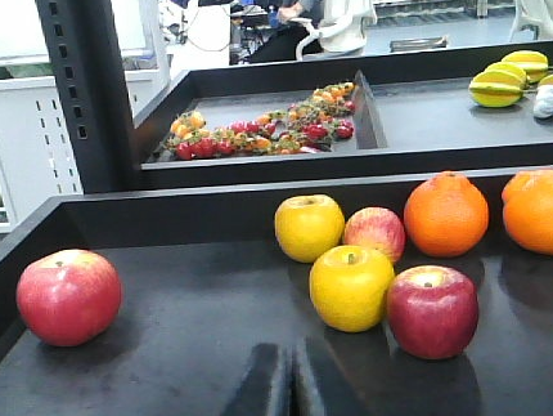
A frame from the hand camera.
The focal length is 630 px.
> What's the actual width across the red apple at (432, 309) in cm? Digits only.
7.6
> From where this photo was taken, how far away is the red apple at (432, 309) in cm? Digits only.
53.7
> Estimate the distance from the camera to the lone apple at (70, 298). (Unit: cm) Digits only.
59.5
